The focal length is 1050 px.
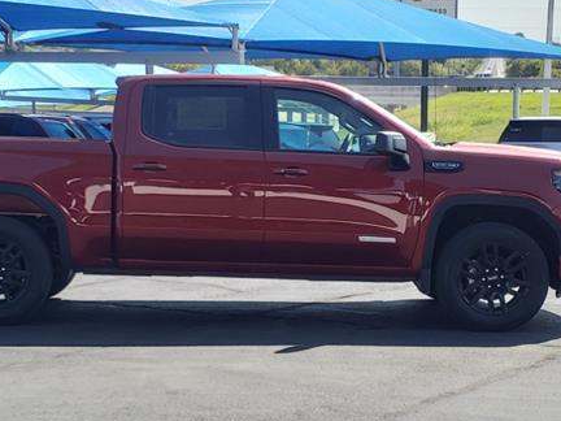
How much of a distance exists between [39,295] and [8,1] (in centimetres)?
839

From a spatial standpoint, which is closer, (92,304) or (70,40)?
(92,304)

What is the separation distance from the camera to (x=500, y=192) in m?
8.14

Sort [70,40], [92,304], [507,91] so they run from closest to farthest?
1. [92,304]
2. [70,40]
3. [507,91]

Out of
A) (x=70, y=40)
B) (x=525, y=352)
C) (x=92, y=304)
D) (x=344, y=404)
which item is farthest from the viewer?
(x=70, y=40)

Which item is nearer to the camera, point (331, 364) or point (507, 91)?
point (331, 364)

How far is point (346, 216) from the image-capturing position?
8144 millimetres

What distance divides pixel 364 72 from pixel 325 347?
35868mm

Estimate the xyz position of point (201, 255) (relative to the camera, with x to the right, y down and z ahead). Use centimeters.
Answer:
(-62, 35, 827)

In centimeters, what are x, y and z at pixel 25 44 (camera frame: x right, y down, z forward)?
(-576, -374, 2357)

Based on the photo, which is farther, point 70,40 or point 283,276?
point 70,40

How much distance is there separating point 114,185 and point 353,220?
1.88 metres

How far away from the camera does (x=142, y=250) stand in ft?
27.1

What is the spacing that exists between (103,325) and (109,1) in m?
10.0

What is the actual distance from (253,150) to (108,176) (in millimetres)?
1155

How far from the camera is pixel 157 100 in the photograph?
329 inches

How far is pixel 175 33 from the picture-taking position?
65.5ft

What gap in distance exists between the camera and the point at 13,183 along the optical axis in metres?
8.20

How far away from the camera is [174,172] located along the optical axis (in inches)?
322

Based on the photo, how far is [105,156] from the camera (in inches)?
323

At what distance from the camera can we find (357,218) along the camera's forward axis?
8148 mm

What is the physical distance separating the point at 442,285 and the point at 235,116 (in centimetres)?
208

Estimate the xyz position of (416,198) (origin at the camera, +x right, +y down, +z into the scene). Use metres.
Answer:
(1.04, -0.09, 8.12)
